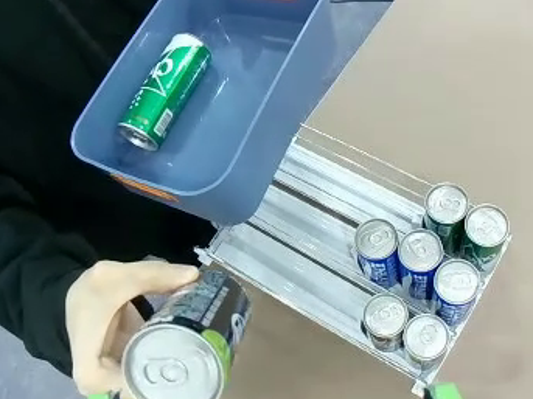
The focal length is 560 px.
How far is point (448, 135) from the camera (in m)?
0.81
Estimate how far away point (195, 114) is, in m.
0.62
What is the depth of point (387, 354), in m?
0.71
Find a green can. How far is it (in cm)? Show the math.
Location: (163, 90)
Edge pixels: (134, 143), (197, 39)
Size in the image = sqrt((197 - 134)^2 + (143 - 39)^2) = 122 px
Real size ≈ 13.5 cm
Depth = focal length * real size / size in the image = 560 * 13.5 / 122 = 62.0 cm
